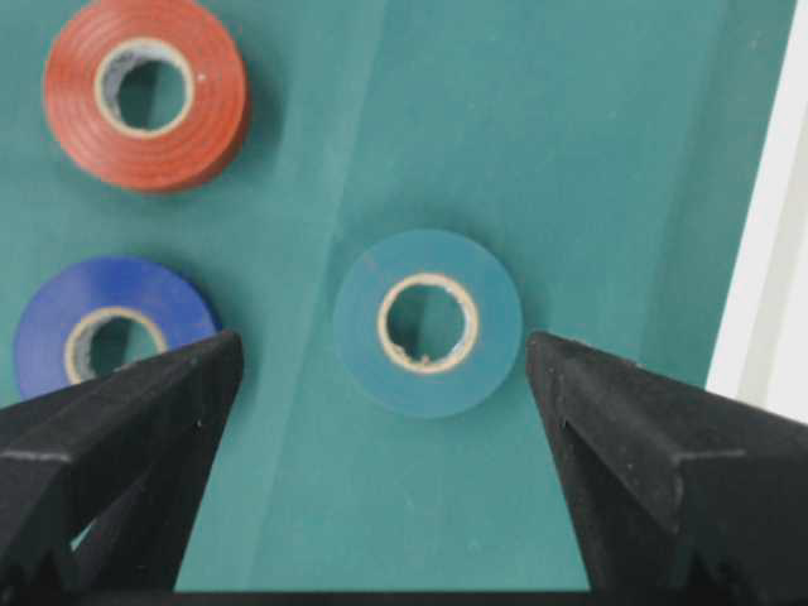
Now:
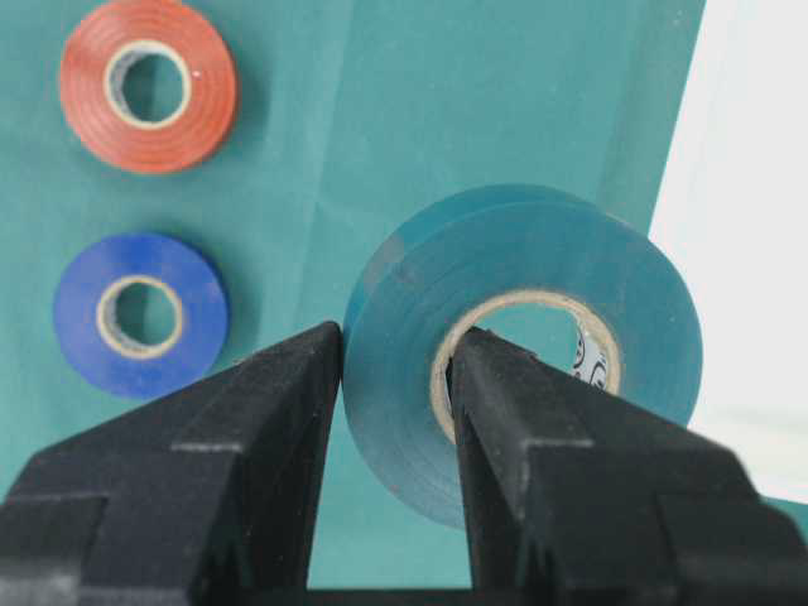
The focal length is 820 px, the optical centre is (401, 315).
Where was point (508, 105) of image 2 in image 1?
[559, 130]
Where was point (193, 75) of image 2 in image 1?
[198, 78]
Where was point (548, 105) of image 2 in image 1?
[606, 132]
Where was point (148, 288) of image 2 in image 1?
[130, 325]
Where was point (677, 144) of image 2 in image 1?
[764, 172]
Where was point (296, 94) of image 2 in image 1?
[315, 108]
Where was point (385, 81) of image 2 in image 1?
[418, 98]
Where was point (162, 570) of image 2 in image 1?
on the gripper
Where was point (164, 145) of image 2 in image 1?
[159, 157]
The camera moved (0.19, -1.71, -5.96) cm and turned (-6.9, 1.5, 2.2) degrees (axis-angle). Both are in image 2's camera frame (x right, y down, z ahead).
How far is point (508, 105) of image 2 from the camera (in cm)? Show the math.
In image 1: (559, 130)
Lens distortion: small
With the camera's turn undone = (559, 130) rotated by (6.9, -1.5, -2.2) degrees = (533, 18)
Parallax in y = 18 − 105 = -87 px
Pixels from centre = 18 − 315 = -297 px
Depth = (focal length × move down − pixels from centre × move ahead) / parallax = (820 × (-1.71) − (-297) × (-5.96)) / (-87) = (-1402.2 − 1770.12) / (-87) = -3172.32 / (-87) = 36.5 cm
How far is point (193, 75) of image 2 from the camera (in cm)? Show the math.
In image 1: (198, 78)
Lens distortion: small
With the camera's turn undone = (198, 78) rotated by (6.9, -1.5, -2.2) degrees = (154, -27)
Parallax in y = -27 − 75 = -102 px
Pixels from centre = -27 − 315 = -342 px
Depth = (focal length × move down − pixels from centre × move ahead) / parallax = (820 × (-1.71) − (-342) × (-5.96)) / (-102) = (-1402.2 − 2038.32) / (-102) = -3440.52 / (-102) = 33.7 cm
